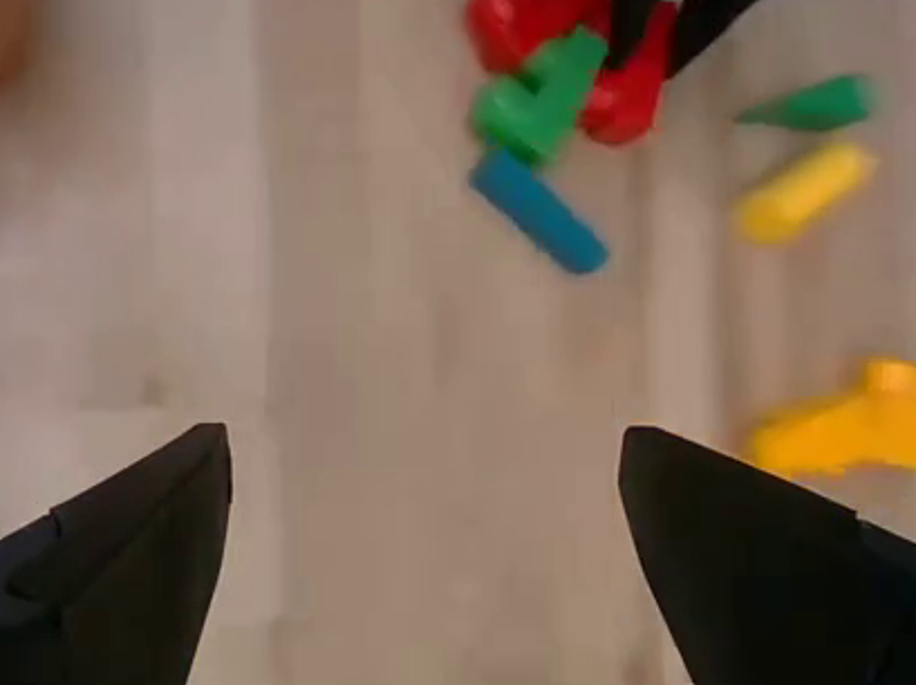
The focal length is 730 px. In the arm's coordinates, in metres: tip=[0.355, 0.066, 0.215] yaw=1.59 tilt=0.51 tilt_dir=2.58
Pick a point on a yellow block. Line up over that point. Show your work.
Yellow block: at (787, 202)
Spot straight below the gripper: (248, 418)
Offset right in the image ≈ 0.275 m
Offset up in the image ≈ 0.109 m
Image right, in the arm's axes = (cos(yaw), sin(yaw)) = (cos(1.59), sin(1.59)) = (-0.019, 1.000)
Image up, in the arm's axes = (-sin(yaw), cos(yaw)) = (-1.000, -0.019)
Move = offset right * image right + offset up * image up = 0.275 * (-0.019, 1.000) + 0.109 * (-1.000, -0.019) = (-0.114, 0.273) m
Goal = tip + move = (0.355, 0.066) + (-0.114, 0.273) = (0.241, 0.339) m
Length of the move = sqrt((-0.114)^2 + 0.273^2) = 0.296 m
Already lined up (within 0.02 m)? 0.296 >= 0.02, so no
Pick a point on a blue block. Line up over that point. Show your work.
Blue block: at (507, 184)
Spot straight below the gripper: (248, 418)
Offset right in the image ≈ 0.112 m
Offset up in the image ≈ 0.104 m
Image right, in the arm's axes = (cos(yaw), sin(yaw)) = (cos(1.59), sin(1.59)) = (-0.019, 1.000)
Image up, in the arm's axes = (-sin(yaw), cos(yaw)) = (-1.000, -0.019)
Move = offset right * image right + offset up * image up = 0.112 * (-0.019, 1.000) + 0.104 * (-1.000, -0.019) = (-0.106, 0.110) m
Goal = tip + move = (0.355, 0.066) + (-0.106, 0.110) = (0.249, 0.176) m
Length of the move = sqrt((-0.106)^2 + 0.110^2) = 0.153 m
Already lined up (within 0.02 m)? 0.153 >= 0.02, so no
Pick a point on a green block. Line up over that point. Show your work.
Green block: at (531, 101)
Spot straight below the gripper: (248, 418)
Offset right in the image ≈ 0.119 m
Offset up in the image ≈ 0.139 m
Image right, in the arm's axes = (cos(yaw), sin(yaw)) = (cos(1.59), sin(1.59)) = (-0.019, 1.000)
Image up, in the arm's axes = (-sin(yaw), cos(yaw)) = (-1.000, -0.019)
Move = offset right * image right + offset up * image up = 0.119 * (-0.019, 1.000) + 0.139 * (-1.000, -0.019) = (-0.141, 0.116) m
Goal = tip + move = (0.355, 0.066) + (-0.141, 0.116) = (0.214, 0.182) m
Length of the move = sqrt((-0.141)^2 + 0.116^2) = 0.183 m
Already lined up (within 0.02 m)? 0.183 >= 0.02, so no
